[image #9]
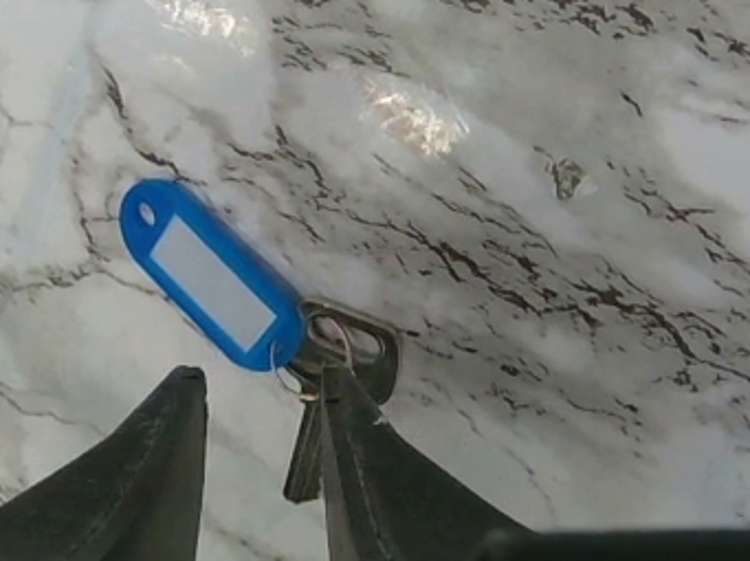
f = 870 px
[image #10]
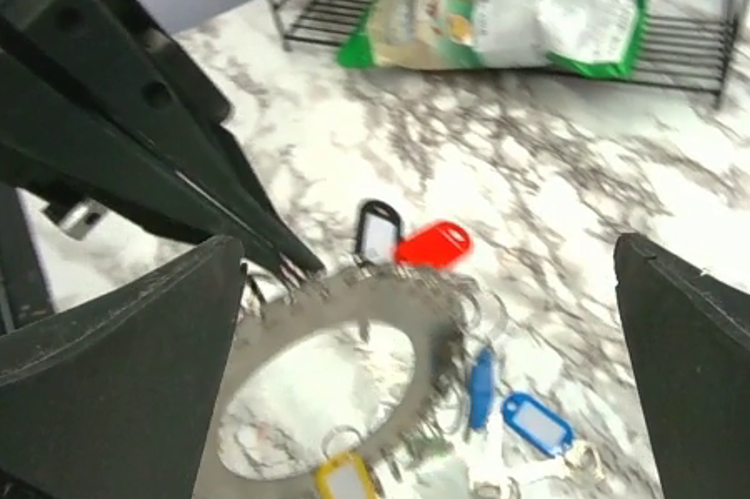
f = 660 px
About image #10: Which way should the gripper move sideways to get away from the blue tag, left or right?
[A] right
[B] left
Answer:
B
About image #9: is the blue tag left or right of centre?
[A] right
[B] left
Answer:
B
